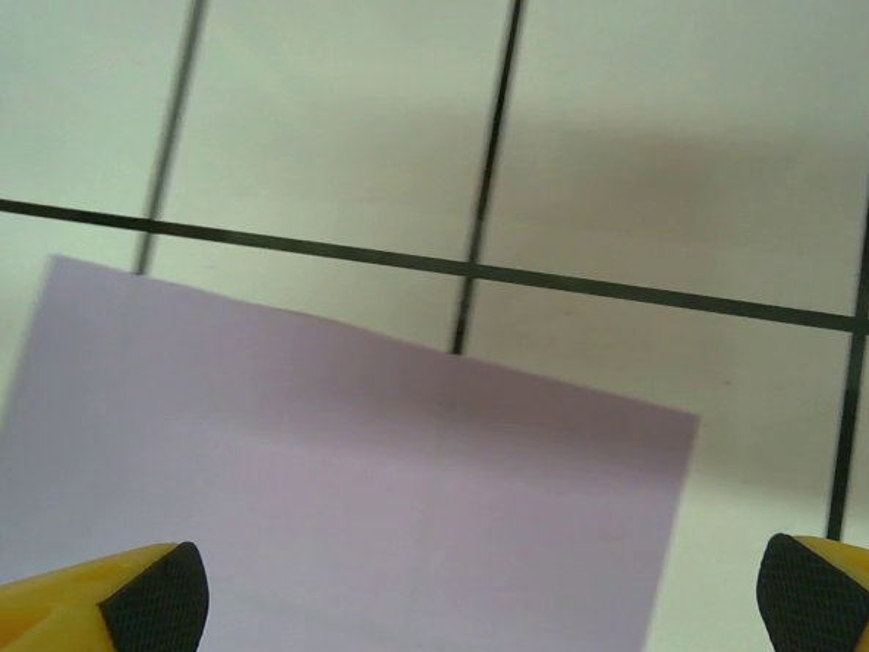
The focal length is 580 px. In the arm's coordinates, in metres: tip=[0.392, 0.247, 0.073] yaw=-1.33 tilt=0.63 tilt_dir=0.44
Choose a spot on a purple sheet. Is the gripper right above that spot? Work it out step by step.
Purple sheet: at (428, 526)
Spot straight below the gripper: (512, 522)
Error right in the picture ≈ -0.023 m
Error up in the picture ≈ -0.001 m
Picture right, in the arm's axes = (cos(yaw), sin(yaw)) = (cos(-1.33), sin(-1.33)) = (0.238, -0.971)
Picture up, in the arm's axes = (-sin(yaw), cos(yaw)) = (0.971, 0.238)
Move = error right × picture right + error up × picture up = -0.023 × (0.238, -0.971) + (-0.001) × (0.971, 0.238) = (-0.006, 0.022) m
Target = tip + move = (0.392, 0.247) + (-0.006, 0.022) = (0.386, 0.269) m
Length of the move = √((-0.006)² + 0.022²) = 0.023 m
Lined up (within 0.02 m)? 0.023 ≥ 0.02, so no
